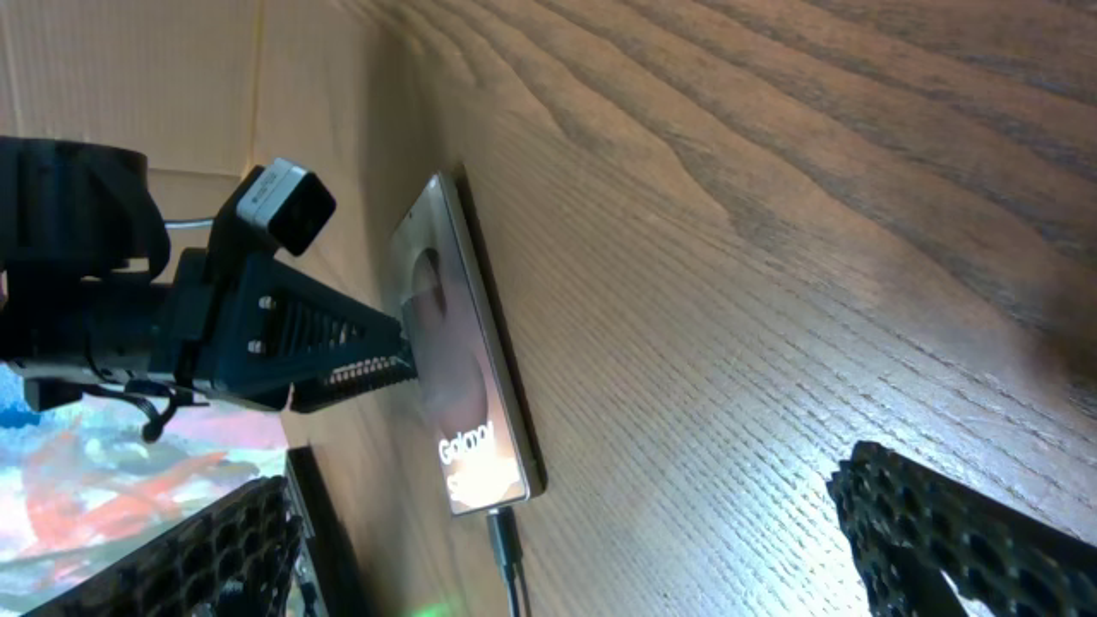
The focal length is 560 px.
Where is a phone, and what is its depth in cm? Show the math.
Pixel: (467, 388)
Edges: (411, 207), (499, 504)
Span in pixels = √((499 - 411)² + (504 - 207)²) = 310 px
True span ≈ 15.9 cm
Distance from the camera = focal length · true span / span in pixels = 560 · 15.9 / 310 = 28.7 cm
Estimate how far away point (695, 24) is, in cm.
16.4
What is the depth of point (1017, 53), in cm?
10.5
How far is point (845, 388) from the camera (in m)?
0.134
